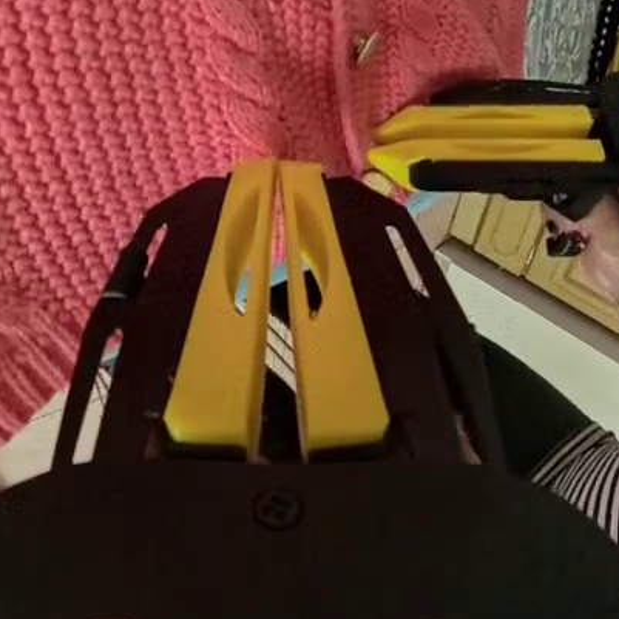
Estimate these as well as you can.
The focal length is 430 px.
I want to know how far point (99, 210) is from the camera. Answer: Estimated at 156 millimetres.
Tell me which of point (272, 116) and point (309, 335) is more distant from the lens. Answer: I think point (272, 116).
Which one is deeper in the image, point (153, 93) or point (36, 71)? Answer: I think point (153, 93).
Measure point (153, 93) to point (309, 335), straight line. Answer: approx 121 millimetres
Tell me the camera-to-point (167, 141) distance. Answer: Close to 158 millimetres.
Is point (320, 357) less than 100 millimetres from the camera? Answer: yes
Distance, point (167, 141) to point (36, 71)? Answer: Approximately 60 millimetres.
